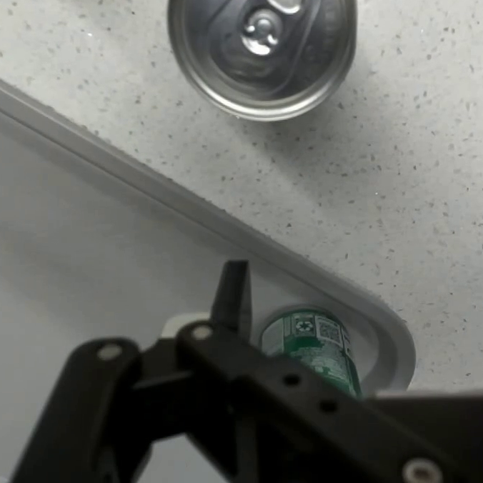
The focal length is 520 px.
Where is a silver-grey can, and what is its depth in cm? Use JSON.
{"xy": [264, 21], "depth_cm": 14.5}
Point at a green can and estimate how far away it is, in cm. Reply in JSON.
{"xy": [305, 335], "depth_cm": 28.7}
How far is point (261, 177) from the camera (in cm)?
28.0
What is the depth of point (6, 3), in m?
0.238
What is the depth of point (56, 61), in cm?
25.0
